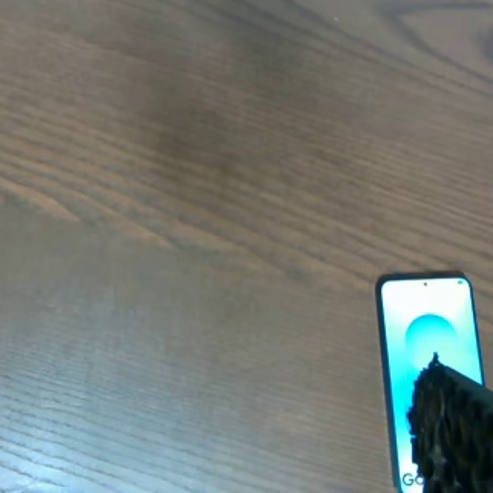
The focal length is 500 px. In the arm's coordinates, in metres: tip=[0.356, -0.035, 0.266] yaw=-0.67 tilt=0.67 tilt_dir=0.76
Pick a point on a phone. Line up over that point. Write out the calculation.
Phone: at (424, 300)
Going straight down, the gripper lands at: (140, 340)
Gap right in the image ≈ 0.215 m
Gap up in the image ≈ 0.031 m
Image right, in the arm's axes = (cos(yaw), sin(yaw)) = (cos(-0.67), sin(-0.67)) = (0.784, -0.621)
Image up, in the arm's axes = (-sin(yaw), cos(yaw)) = (0.621, 0.784)
Move = gap right × image right + gap up × image up = 0.215 × (0.784, -0.621) + 0.031 × (0.621, 0.784) = (0.188, -0.109) m
Target = tip + move = (0.356, -0.035) + (0.188, -0.109) = (0.544, -0.144) m
Length of the move = √(0.188² + (-0.109)²) = 0.217 m
Lined up before the move (within 0.02 m)? 0.217 ≥ 0.02, so no
